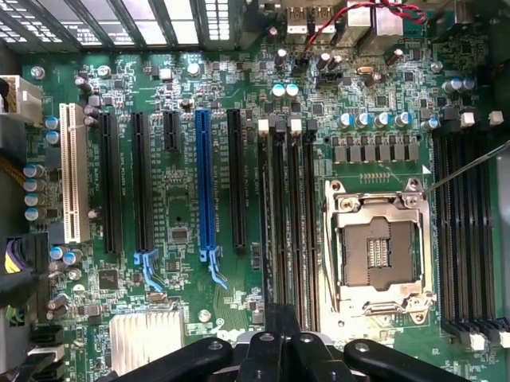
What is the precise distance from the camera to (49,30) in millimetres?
179

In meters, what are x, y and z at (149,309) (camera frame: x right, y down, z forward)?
(-0.070, 0.076, 0.207)

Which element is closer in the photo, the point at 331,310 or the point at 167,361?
the point at 167,361

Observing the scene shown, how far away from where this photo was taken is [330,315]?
214 mm

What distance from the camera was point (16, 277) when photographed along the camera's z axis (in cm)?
14.5

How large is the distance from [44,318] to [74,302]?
0.018 metres

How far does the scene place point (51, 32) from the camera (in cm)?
18.1

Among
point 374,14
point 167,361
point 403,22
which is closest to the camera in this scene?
point 167,361

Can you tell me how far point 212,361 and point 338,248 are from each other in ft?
0.478

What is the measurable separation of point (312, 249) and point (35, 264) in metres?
0.174

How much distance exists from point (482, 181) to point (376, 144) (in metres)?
0.081

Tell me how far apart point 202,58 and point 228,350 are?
0.608 ft

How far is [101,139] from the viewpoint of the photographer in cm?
19.8

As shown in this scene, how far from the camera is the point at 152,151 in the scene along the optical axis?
0.686 ft

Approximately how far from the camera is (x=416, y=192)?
0.709ft

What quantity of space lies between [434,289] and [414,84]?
14.7 cm

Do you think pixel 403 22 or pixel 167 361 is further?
pixel 403 22

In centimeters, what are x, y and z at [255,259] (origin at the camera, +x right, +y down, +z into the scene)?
(0.1, 4.4, 21.2)

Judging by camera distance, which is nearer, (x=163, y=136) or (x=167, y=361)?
(x=167, y=361)

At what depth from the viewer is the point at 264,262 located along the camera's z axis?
0.212 metres

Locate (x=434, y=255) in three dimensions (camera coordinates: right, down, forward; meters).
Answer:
(0.128, 0.044, 0.221)

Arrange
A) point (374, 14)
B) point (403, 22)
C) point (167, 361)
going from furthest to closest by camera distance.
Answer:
point (403, 22), point (374, 14), point (167, 361)

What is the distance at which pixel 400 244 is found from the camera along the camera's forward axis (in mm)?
217
